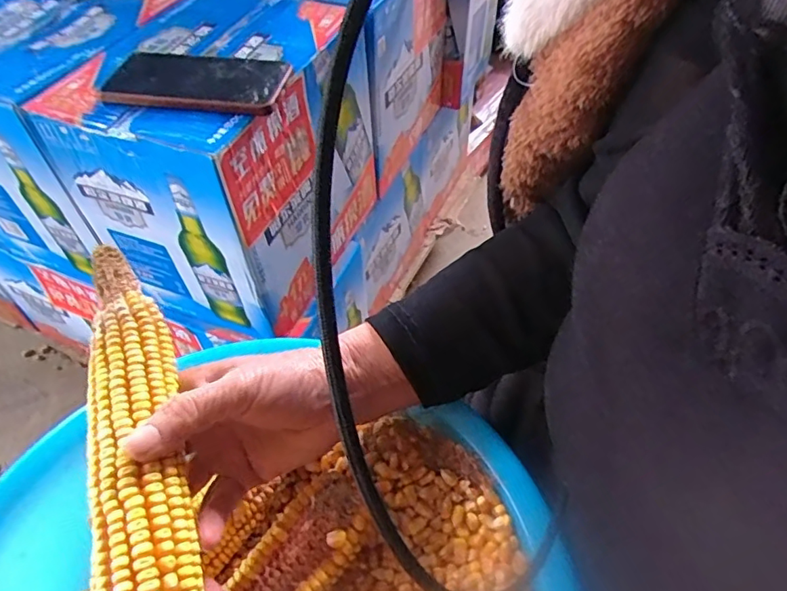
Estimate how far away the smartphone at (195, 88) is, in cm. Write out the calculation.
Opposite edges: (110, 75), (282, 89)
Physical size across the view ≈ 15.8 cm
Apparent size = √((282 − 110)² + (89 − 75)²) = 173 px
Focal length ≈ 530 px
Distance = focal length × physical size ÷ apparent size = 530 × 15.8 ÷ 173 = 48.4 cm
